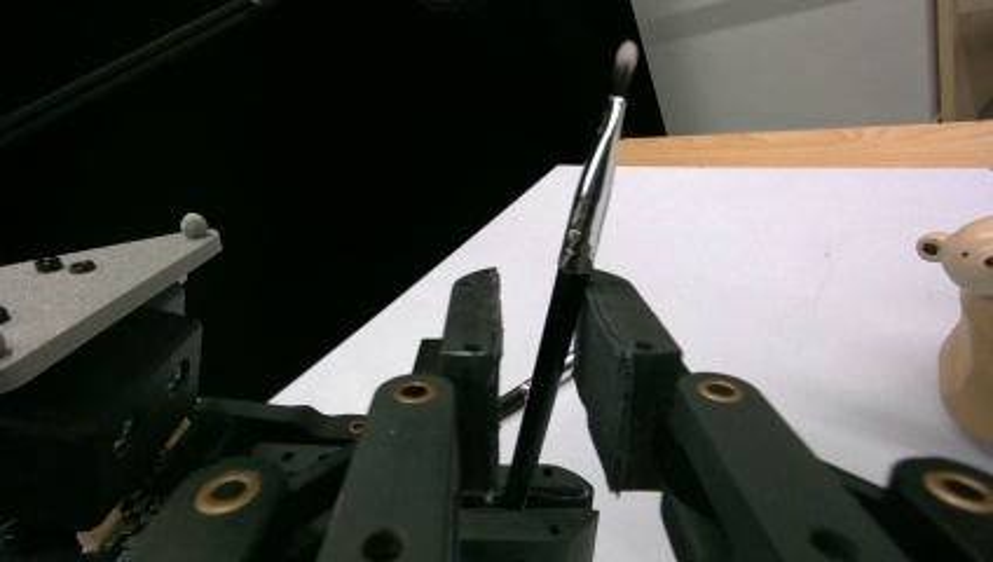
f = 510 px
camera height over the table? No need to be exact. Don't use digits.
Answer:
two hundred thirty millimetres
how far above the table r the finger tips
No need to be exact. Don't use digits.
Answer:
one hundred sixty-seven millimetres
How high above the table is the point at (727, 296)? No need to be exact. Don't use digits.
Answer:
zero millimetres
